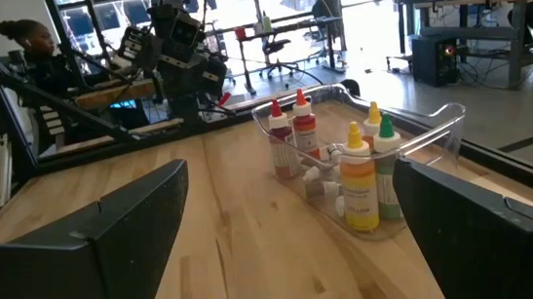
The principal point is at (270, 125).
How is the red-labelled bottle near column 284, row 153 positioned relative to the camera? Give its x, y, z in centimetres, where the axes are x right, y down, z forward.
(2.4, 4.5, 47.8)
